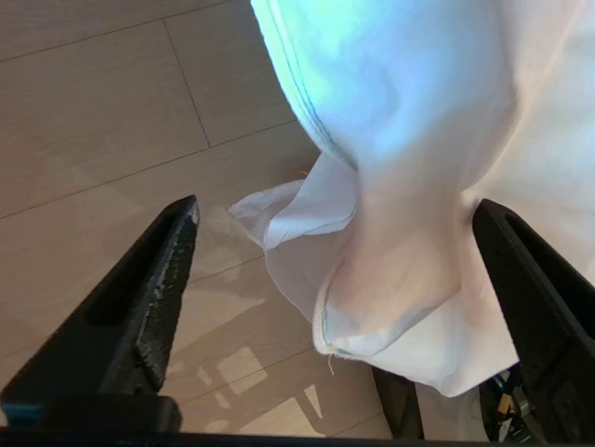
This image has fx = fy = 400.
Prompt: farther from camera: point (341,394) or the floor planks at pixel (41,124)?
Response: point (341,394)

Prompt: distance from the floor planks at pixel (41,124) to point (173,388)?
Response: 50.1 cm

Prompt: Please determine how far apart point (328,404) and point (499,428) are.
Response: 33.8 cm

